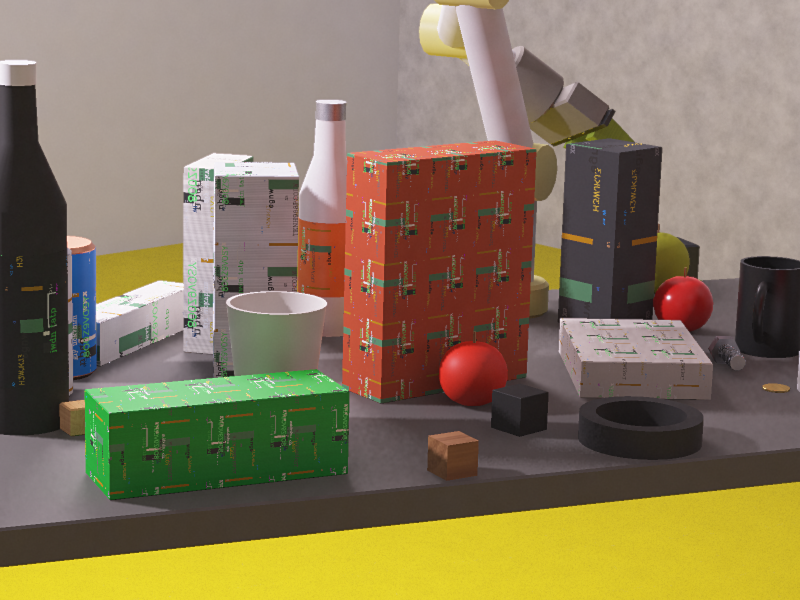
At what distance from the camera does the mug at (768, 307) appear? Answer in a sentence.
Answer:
The camera is separated from the mug at (768, 307) by 1.91 metres.
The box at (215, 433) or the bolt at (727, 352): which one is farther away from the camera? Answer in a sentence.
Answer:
Of the box at (215, 433) and the bolt at (727, 352), the more distant from the viewpoint is the bolt.
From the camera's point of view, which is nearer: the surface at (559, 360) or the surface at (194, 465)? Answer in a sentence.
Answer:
Of the surface at (559, 360) and the surface at (194, 465), the lower depth value goes to the surface at (194, 465).
